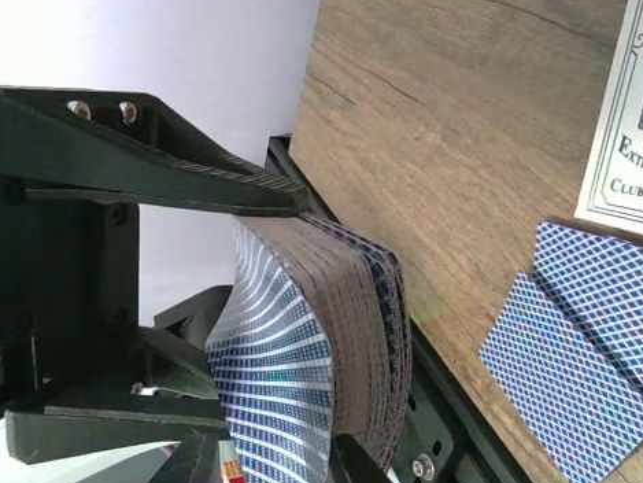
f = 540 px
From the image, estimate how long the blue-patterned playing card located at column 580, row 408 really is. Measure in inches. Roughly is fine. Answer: 3 inches.
